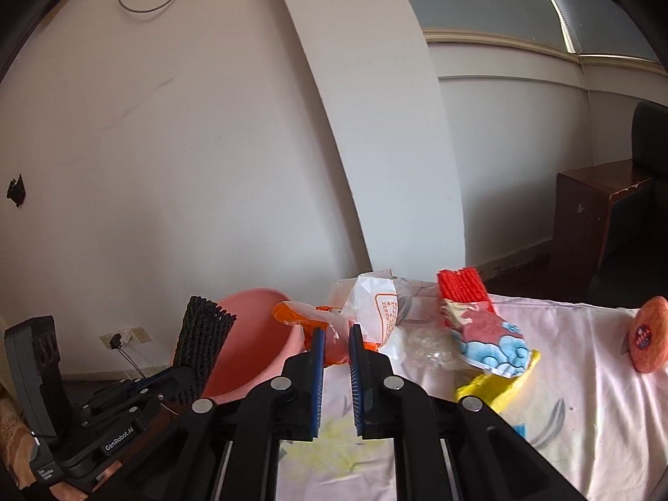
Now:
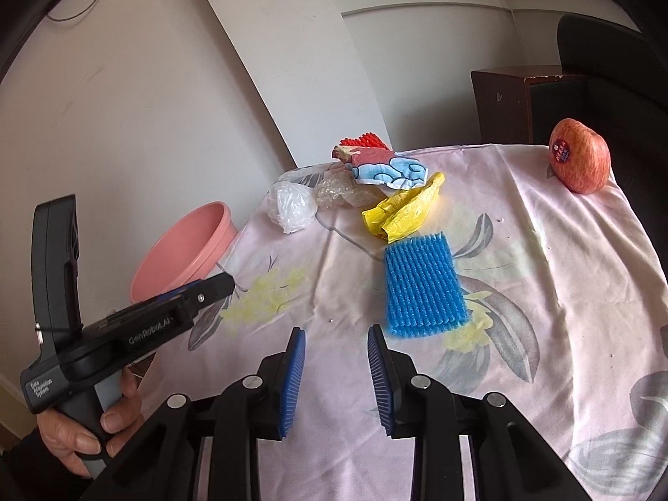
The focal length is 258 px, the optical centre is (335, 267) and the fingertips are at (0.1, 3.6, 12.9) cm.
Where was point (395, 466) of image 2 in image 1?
out of view
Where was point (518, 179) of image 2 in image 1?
[598, 357]
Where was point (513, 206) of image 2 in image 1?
[587, 391]
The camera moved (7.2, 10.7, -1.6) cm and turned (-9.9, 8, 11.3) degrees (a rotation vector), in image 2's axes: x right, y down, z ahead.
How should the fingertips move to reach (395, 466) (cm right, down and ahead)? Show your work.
Same point in image 1: out of view, so can't triangulate
Estimated depth ≈ 11.1 cm
Right of the camera ≈ 3.4 cm
Down from the camera ≈ 11.2 cm
From the fingertips = (right, down, depth) − fingertips = (3.4, 11.2, 11.1) − (0.1, 3.6, 12.9) = (3.3, 7.6, -1.8) cm
Between the fingers? no
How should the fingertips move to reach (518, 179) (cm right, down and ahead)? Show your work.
Same point in image 1: (598, 357)
Lens distortion: too large to triangulate
Estimated depth ≈ 21.3 cm
Right of the camera ≈ 19.5 cm
Down from the camera ≈ -9.5 cm
From the fingertips = (right, down, depth) − fingertips = (19.5, -9.5, 21.3) − (0.1, 3.6, 12.9) = (19.4, -13.1, 8.4) cm
Between the fingers? no
